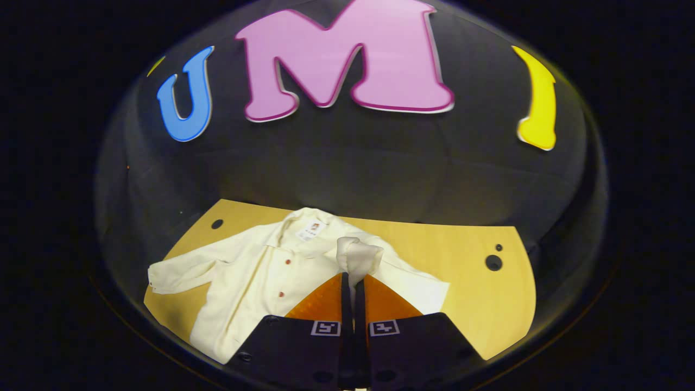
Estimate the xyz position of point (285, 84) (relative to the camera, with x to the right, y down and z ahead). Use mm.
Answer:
(-100, -208, 207)

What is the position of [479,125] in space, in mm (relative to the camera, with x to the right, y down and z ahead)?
(218, -141, 201)

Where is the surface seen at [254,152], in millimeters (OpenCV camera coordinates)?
(-209, -118, 332)

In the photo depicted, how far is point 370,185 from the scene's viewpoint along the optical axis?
358 millimetres

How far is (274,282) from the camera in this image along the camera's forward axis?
30.6cm

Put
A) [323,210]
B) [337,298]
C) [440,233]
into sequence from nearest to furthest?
[337,298] → [440,233] → [323,210]

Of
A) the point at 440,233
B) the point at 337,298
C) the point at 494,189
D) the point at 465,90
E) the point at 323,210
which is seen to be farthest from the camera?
the point at 323,210

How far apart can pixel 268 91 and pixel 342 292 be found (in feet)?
1.07

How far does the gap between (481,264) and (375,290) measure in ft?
1.19

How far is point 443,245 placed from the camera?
1.201 feet

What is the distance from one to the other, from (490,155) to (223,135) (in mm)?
559

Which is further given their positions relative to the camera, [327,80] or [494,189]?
[494,189]

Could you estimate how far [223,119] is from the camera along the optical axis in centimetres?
26.0

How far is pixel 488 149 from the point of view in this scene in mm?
229

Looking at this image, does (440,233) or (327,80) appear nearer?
(327,80)

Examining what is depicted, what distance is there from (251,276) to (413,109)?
0.47 metres

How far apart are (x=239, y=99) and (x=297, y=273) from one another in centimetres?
42.0

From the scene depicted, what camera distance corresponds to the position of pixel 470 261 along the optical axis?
310mm

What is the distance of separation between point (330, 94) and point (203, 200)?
0.70 m

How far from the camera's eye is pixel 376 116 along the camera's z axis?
23.8 cm

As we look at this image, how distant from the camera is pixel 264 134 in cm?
29.1

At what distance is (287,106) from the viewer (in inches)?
9.35

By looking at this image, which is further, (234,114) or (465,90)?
(234,114)
